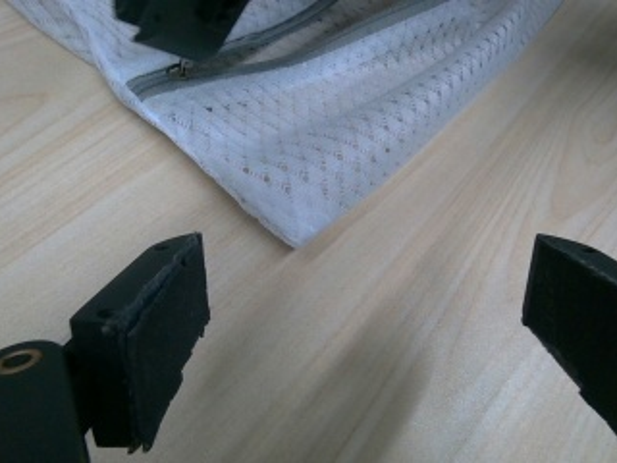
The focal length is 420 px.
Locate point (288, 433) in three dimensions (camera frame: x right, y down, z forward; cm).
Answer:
(-0.5, 5.3, 11.0)

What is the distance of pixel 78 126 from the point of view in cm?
14.7

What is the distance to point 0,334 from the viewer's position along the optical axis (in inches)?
4.47

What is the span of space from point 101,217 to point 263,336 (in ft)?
0.207

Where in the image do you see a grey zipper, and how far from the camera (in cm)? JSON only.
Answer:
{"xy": [282, 62], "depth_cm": 16.9}

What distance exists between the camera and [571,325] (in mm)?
78

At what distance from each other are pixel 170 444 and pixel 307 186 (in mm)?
83

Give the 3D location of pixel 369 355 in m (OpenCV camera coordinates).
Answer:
(0.018, 0.036, 0.121)

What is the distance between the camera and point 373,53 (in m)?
0.181

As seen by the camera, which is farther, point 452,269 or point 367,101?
point 367,101

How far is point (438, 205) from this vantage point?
0.150m

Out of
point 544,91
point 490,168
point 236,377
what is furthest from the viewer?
point 544,91

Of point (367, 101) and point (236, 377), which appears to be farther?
point (367, 101)

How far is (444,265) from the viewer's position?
0.138 meters

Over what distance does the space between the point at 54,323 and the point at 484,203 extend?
0.473 feet

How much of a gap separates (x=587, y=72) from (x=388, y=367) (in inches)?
7.16

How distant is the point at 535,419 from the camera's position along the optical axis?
0.118m

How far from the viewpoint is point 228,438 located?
0.353 ft
